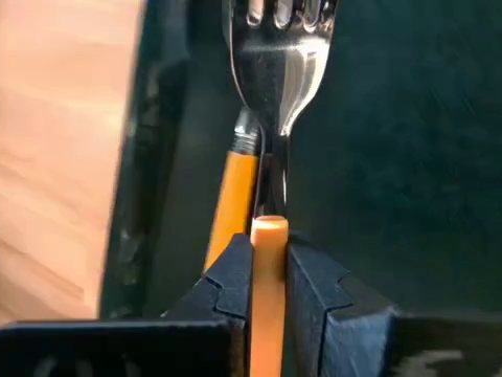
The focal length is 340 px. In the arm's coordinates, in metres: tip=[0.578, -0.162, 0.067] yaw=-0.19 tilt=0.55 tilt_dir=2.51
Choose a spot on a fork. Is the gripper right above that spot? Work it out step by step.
Fork: at (282, 27)
Going straight down, the gripper lands at: (317, 212)
Error right in the image ≈ 0.003 m
Error up in the image ≈ 0.067 m
Image right, in the arm's axes = (cos(yaw), sin(yaw)) = (cos(-0.19), sin(-0.19)) = (0.982, -0.189)
Image up, in the arm's axes = (-sin(yaw), cos(yaw)) = (0.189, 0.982)
Move = error right × image right + error up × image up = 0.003 × (0.982, -0.189) + 0.067 × (0.189, 0.982) = (0.016, 0.065) m
Target = tip + move = (0.578, -0.162) + (0.016, 0.065) = (0.594, -0.097) m
Distance to move = √(0.016² + 0.065²) = 0.067 m
Lined up (within 0.02 m)? 0.067 ≥ 0.02, so no
